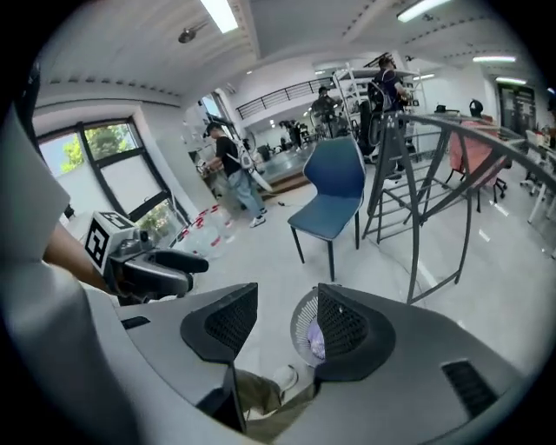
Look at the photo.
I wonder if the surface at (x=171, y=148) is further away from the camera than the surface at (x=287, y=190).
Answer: No.
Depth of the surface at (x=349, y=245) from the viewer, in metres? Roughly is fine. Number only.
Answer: 1.0
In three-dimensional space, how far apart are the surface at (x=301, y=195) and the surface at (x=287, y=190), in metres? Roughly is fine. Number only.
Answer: 0.4
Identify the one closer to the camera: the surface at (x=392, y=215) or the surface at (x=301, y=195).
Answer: surface at (x=392, y=215)
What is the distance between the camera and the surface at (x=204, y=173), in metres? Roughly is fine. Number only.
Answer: 1.8
